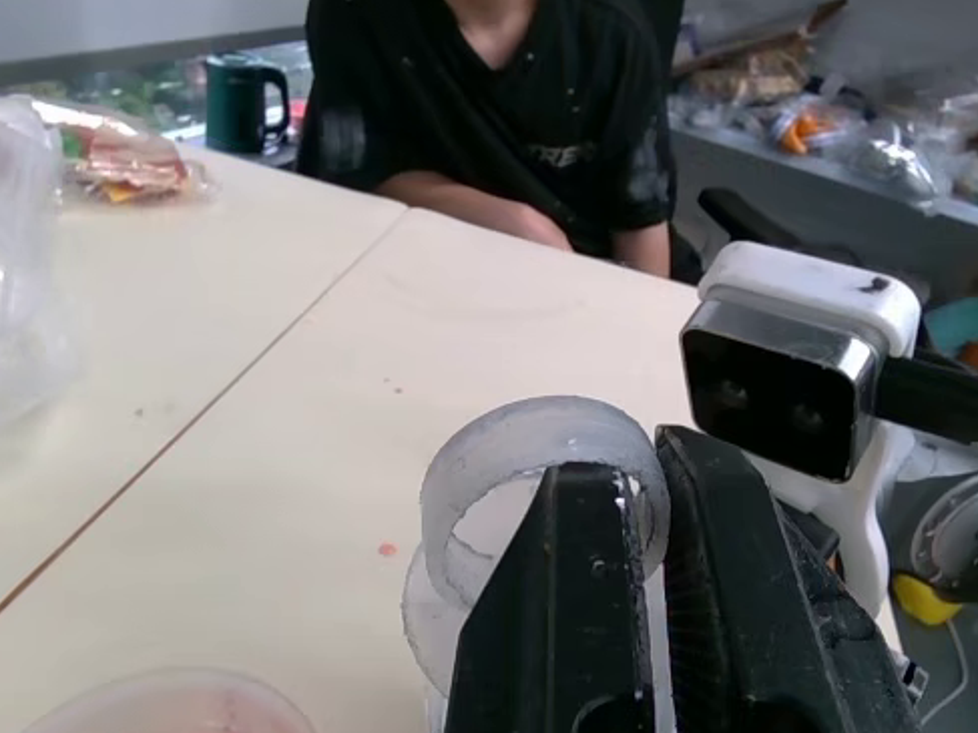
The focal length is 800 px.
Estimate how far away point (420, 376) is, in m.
0.49
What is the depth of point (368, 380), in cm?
47.6
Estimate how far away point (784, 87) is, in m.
1.40
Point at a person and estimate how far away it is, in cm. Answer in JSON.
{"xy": [489, 73], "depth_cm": 88.6}
